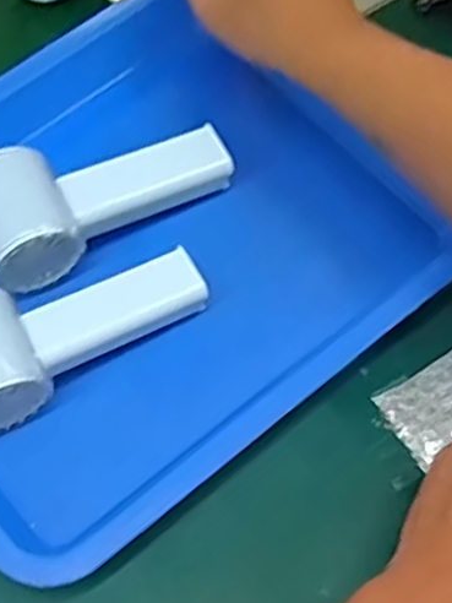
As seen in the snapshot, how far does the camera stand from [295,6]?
0.463 meters

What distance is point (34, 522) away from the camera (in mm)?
399

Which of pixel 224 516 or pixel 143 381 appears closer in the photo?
pixel 224 516

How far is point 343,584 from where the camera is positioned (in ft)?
1.295

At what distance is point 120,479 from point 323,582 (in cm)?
12.3

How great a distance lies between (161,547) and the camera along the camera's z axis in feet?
1.282

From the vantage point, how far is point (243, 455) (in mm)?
408

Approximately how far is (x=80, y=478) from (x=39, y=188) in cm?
15.7

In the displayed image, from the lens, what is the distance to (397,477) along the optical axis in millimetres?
419

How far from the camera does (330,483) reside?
1.337ft

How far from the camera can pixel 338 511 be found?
40.3cm

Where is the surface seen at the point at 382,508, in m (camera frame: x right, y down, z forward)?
(0.079, 0.105, 0.409)

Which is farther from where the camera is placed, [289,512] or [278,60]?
[278,60]

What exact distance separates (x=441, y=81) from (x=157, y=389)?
21.6 centimetres

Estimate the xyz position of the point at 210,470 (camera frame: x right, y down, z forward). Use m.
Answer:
(-0.008, 0.086, 0.405)

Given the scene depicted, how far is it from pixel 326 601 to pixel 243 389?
13.5 cm

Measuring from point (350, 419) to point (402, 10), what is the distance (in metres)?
0.289

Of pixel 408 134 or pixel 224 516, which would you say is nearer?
pixel 224 516

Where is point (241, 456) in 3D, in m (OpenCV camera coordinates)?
(0.008, 0.079, 0.407)

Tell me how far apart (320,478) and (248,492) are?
1.47 inches

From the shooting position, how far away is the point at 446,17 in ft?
1.859
